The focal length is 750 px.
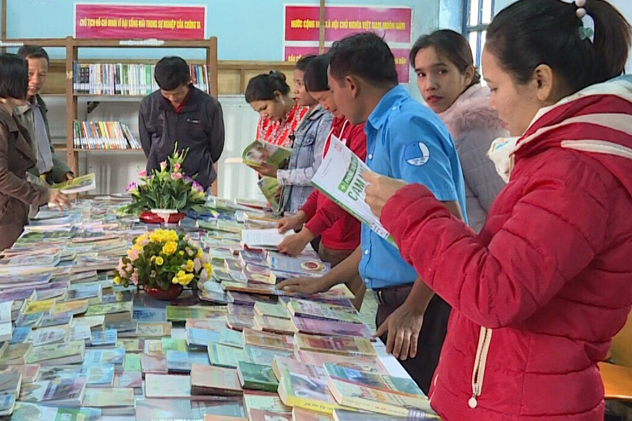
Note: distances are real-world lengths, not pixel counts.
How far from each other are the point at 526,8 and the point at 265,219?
2823 mm

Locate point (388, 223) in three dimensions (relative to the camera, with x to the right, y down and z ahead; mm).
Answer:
(123, 22, 1276)

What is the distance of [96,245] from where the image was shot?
10.2 feet

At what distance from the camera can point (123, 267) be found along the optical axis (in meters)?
2.36

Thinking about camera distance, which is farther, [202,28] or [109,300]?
[202,28]

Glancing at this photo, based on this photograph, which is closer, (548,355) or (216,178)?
(548,355)

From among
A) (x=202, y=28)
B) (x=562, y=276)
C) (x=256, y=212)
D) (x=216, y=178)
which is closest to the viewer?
(x=562, y=276)

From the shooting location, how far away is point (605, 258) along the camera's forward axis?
1.17m

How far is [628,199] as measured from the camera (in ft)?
3.76

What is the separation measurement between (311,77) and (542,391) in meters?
2.14

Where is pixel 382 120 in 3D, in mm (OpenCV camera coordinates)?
(189, -256, 2142)

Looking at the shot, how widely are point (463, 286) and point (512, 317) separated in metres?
0.09

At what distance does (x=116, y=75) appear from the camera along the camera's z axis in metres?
6.30

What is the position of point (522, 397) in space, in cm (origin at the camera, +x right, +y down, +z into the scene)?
(34, 31, 122)

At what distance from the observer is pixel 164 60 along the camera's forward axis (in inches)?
186

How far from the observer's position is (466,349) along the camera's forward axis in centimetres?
130

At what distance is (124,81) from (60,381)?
4991 millimetres

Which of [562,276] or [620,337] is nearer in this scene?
[562,276]

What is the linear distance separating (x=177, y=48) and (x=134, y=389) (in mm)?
5500

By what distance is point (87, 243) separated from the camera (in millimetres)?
3157

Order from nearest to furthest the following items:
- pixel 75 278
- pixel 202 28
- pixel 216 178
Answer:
1. pixel 75 278
2. pixel 216 178
3. pixel 202 28

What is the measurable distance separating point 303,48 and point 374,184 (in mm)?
5690

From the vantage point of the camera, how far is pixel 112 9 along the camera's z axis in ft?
21.9
